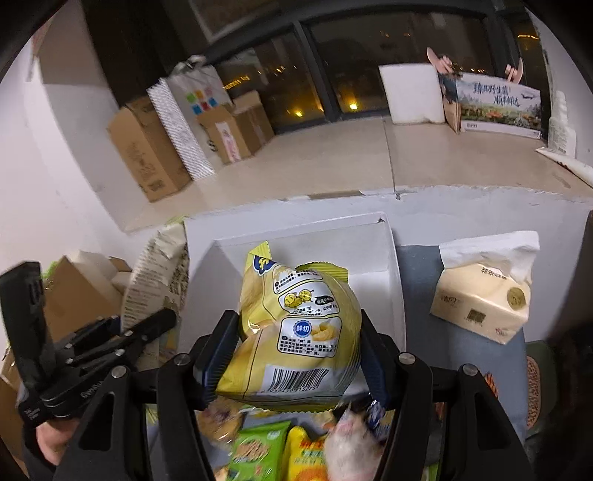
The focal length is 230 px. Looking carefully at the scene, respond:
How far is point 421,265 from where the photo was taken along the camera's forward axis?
1.108 feet

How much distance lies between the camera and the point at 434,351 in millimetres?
235

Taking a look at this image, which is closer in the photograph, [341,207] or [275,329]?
[275,329]

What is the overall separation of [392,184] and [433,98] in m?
0.401

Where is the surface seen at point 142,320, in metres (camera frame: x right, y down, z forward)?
(-0.122, 0.053, 0.153)

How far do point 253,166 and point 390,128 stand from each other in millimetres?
405

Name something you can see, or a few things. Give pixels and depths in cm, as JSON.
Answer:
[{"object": "tissue pack", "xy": [486, 296], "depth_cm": 18.5}, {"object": "box", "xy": [371, 259], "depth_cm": 34.2}, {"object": "puffy yellow chip bag", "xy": [300, 329], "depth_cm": 8.4}]

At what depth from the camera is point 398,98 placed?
45.9 centimetres

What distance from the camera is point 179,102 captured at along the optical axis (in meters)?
0.548

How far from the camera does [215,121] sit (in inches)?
24.34

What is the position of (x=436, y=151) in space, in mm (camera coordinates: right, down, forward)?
(285, -207, 350)

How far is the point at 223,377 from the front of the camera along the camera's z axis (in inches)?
2.99

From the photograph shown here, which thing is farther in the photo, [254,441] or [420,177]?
[420,177]

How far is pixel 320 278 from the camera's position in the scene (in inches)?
3.86

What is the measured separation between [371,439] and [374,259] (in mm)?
257

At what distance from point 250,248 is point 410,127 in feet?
1.729

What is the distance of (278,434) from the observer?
0.203 m

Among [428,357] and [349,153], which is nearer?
[428,357]
